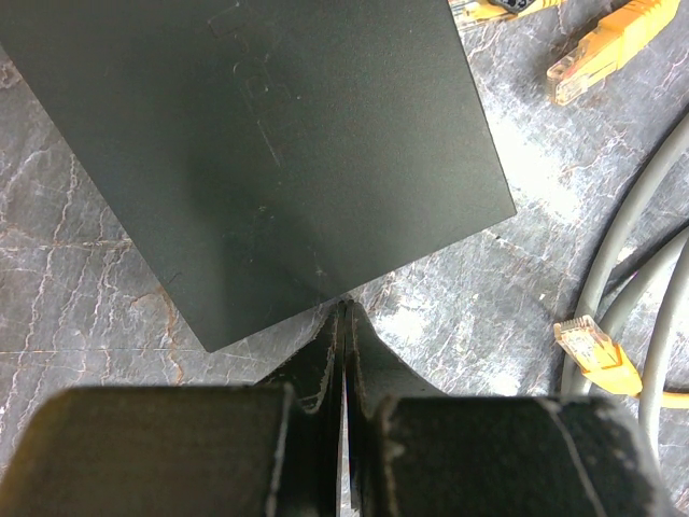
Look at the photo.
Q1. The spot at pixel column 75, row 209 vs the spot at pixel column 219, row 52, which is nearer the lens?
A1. The spot at pixel column 219, row 52

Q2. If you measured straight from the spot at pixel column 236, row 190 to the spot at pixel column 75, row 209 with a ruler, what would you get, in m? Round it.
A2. 0.06 m

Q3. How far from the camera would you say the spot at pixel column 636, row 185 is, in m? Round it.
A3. 0.14 m

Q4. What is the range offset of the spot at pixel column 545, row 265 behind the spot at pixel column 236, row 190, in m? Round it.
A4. 0.04 m

